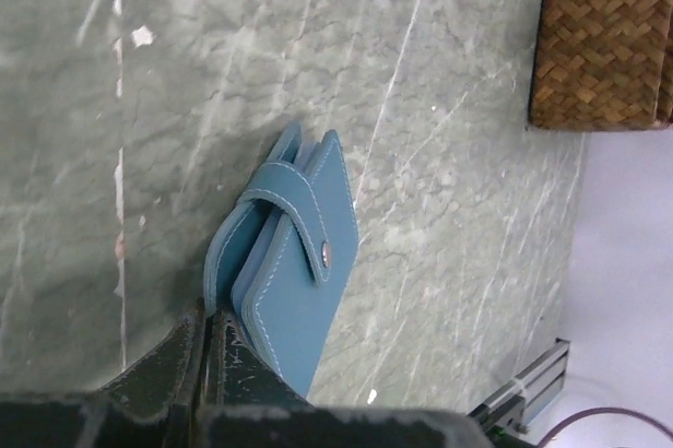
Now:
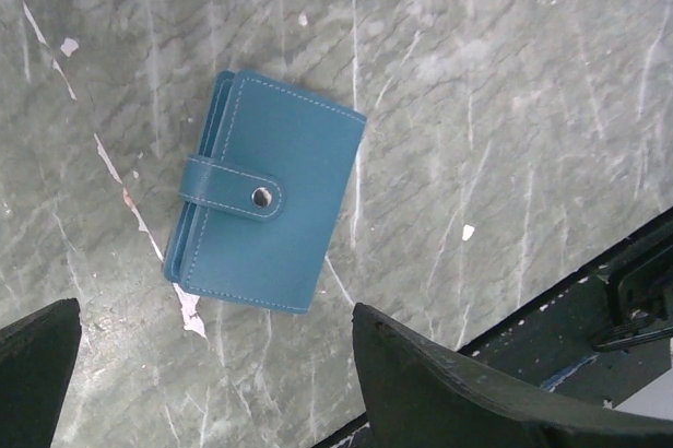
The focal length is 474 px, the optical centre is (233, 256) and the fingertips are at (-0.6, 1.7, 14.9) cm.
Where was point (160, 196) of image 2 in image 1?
[155, 258]
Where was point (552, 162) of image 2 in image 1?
[430, 351]
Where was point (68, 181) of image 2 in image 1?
[60, 192]
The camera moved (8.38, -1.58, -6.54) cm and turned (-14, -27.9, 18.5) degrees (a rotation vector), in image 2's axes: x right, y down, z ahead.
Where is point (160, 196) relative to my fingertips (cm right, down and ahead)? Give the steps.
Match in image 1: (155, 258)
Lens distortion: small
Without the rotation = (155, 258) rotated by (14, 27.9, -18.5) degrees = (375, 125)
Shift in x = 375 - 160 = 215 px
Pixels from centre = 375 - 233 = 142 px
Depth = (focal length · move right - pixels from centre · move ahead) / shift = (474 · 8.38 - 142 · (-6.54)) / 215 = (3972.12 - (-928.68)) / 215 = 4900.8 / 215 = 22.8 cm
Right of the camera = (x - centre x) · depth / focal length = (160 - 233) · 22.8 / 474 = -3.5 cm
Down from the camera = (y - centre y) · depth / focal length = (196 - 256) · 22.8 / 474 = -2.9 cm
Offset = (right, down, depth) - fingertips = (-3.5, -2.9, 22.8) - (-0.6, 1.7, 14.9) = (-2.9, -4.6, 7.9) cm
Between the fingers? no
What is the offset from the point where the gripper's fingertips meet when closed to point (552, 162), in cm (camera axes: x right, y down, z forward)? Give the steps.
Match in image 1: (430, 351)
Lens distortion: small
Without the rotation = (430, 351) rotated by (14, 27.9, -18.5) degrees = (814, 102)
Shift in x = 814 - 552 = 262 px
Pixels from centre = 814 - 233 = 581 px
Depth = (focal length · move right - pixels from centre · move ahead) / shift = (474 · 8.38 - 581 · (-6.54)) / 262 = (3972.12 - (-3799.74)) / 262 = 7771.86 / 262 = 29.7 cm
Right of the camera ≈ 20.3 cm
Down from the camera ≈ -6.0 cm
Offset = (right, down, depth) - fingertips = (20.3, -6.0, 29.7) - (-0.6, 1.7, 14.9) = (20.9, -7.7, 14.8) cm
Between the fingers? no
